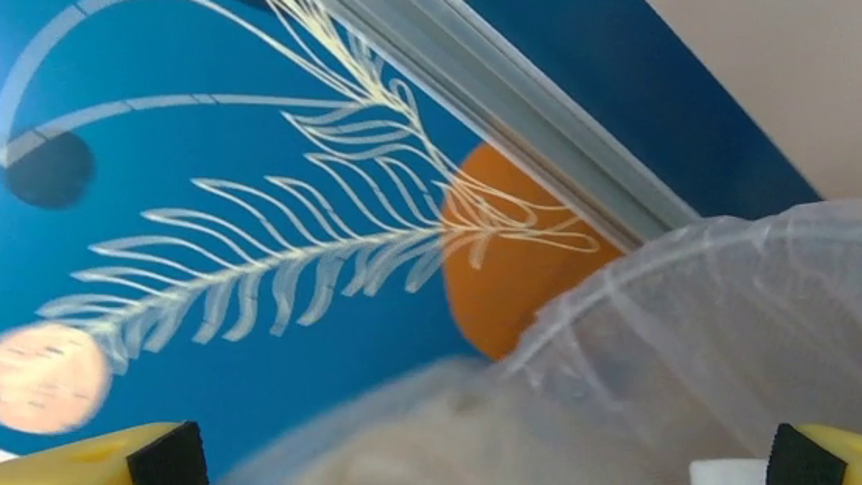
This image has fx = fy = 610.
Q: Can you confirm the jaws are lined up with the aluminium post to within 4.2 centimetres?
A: yes
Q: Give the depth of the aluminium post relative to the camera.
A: 32.0 centimetres
